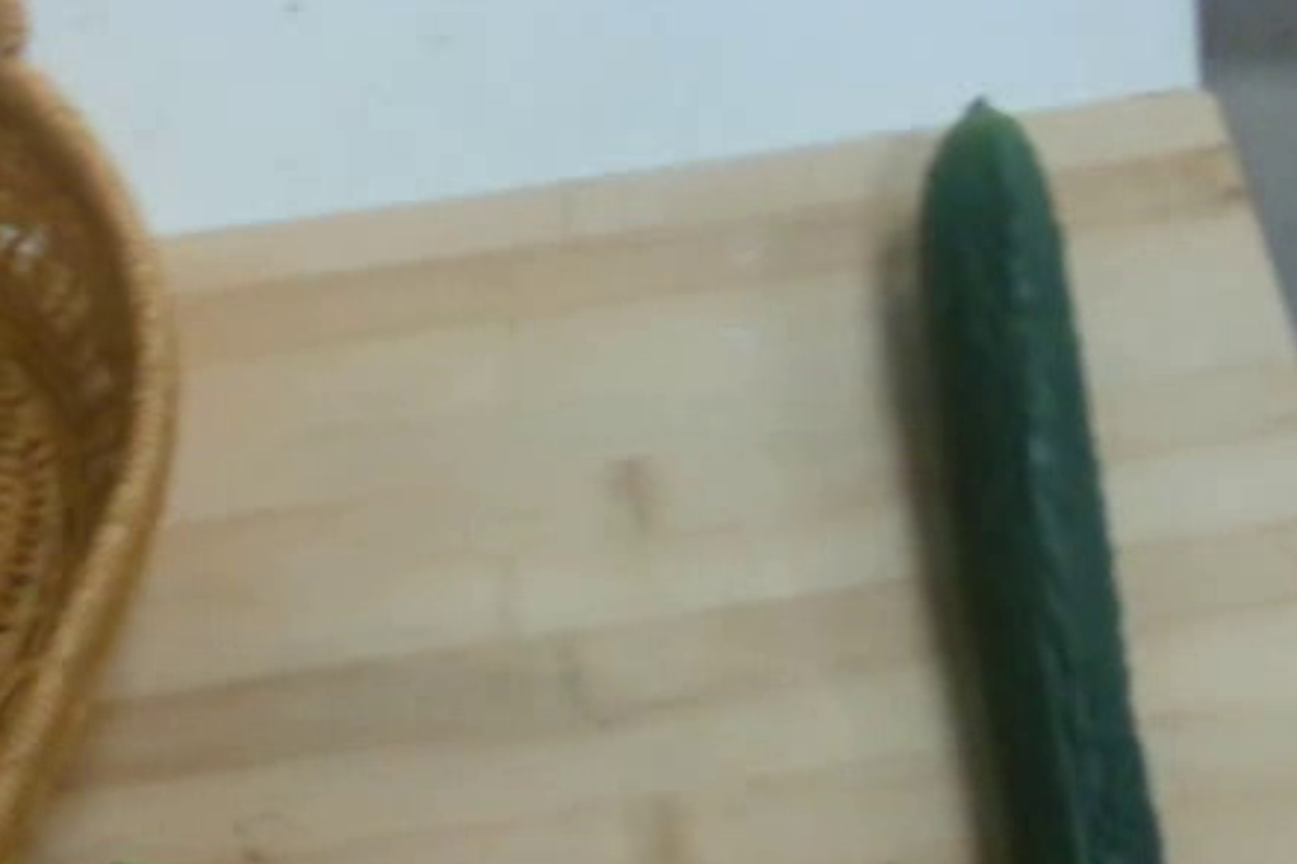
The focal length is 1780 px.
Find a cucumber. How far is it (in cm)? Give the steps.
Pixel: (1000, 319)
Edge pixels: (988, 711), (1128, 688)
Size in pixels = √((1128 − 988)² + (711 − 688)²) = 142 px
Actual size ≈ 3.3 cm
Distance = focal length × actual size / size in pixels = 1780 × 3.3 / 142 = 41.4 cm
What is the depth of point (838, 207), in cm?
51.6
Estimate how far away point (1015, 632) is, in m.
0.439
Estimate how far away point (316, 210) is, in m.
0.526
